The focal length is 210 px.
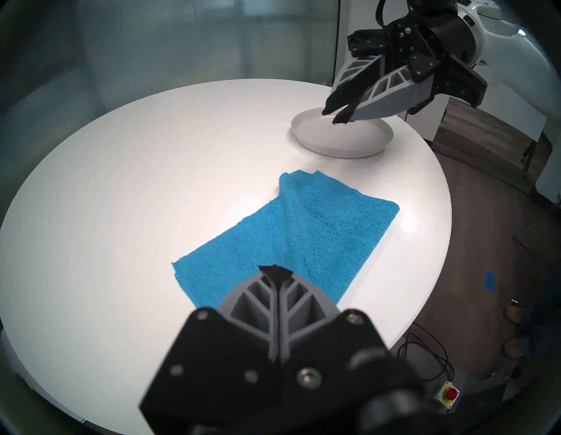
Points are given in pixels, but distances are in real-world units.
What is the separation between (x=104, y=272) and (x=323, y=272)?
0.229m

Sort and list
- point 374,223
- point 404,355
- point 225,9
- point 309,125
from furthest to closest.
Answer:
1. point 225,9
2. point 404,355
3. point 309,125
4. point 374,223

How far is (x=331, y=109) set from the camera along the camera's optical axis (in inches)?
6.71

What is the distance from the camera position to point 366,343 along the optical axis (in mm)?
62

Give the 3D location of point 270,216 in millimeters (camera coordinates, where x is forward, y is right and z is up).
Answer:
(250, -10, 0)

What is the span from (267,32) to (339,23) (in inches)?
35.53

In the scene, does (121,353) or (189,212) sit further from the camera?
(189,212)

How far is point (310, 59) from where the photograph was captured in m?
1.428

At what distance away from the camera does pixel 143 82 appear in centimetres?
70.3

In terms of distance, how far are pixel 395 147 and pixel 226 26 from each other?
3.228 ft

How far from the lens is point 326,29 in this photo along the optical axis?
1.398 meters

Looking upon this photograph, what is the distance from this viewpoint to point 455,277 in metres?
0.933

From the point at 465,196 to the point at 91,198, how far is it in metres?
1.951

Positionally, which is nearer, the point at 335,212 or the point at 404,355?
the point at 335,212

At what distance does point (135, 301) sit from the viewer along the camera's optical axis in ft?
0.597

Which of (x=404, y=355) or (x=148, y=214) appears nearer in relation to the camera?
(x=148, y=214)

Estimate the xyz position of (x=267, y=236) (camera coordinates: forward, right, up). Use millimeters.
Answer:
(230, -12, -22)

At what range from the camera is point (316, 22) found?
4.194ft

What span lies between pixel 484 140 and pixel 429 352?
2599mm

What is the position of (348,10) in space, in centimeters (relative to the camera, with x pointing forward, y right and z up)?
(138.9, 55.3, 163.3)

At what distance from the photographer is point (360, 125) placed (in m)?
0.417

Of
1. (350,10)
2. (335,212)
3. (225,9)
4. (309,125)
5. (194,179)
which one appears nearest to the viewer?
(335,212)

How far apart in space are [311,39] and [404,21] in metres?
1.587
